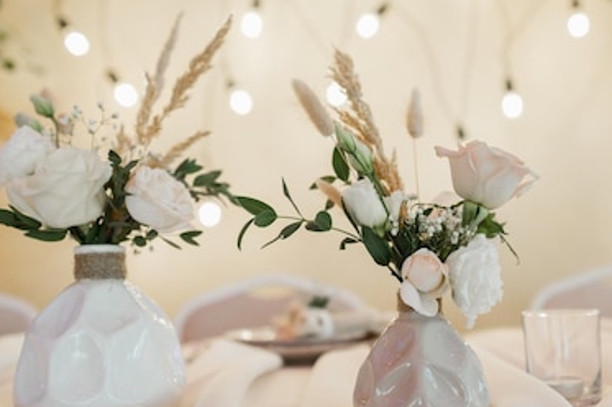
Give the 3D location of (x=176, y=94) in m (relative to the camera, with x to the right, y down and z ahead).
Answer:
(-0.18, -0.16, 1.10)

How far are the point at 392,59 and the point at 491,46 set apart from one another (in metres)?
0.46

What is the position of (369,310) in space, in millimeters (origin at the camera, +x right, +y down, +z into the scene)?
(186, 310, 2184)

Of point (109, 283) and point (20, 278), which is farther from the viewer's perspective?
point (20, 278)

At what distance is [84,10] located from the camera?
355 cm

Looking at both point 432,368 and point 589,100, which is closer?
point 432,368

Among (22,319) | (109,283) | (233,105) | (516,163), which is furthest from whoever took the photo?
(233,105)

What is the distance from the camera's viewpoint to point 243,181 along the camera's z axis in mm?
3428

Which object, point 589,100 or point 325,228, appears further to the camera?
point 589,100

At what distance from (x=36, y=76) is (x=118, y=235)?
8.67 feet

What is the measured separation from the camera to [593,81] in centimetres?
336

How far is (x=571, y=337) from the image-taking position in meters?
1.06

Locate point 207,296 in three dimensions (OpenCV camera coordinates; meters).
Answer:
(-0.33, 0.31, 2.62)

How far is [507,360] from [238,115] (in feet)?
7.30

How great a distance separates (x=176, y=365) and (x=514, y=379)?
0.48m

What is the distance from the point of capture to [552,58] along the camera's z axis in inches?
133

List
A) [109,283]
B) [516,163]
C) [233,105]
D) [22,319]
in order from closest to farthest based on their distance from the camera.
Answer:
[516,163]
[109,283]
[22,319]
[233,105]

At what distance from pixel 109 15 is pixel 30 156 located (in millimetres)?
2681

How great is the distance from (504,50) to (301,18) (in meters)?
0.94

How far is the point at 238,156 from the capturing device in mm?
3436

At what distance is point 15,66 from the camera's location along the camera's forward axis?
11.5 feet

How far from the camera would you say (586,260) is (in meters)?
3.33

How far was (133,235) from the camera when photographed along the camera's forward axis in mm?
1140
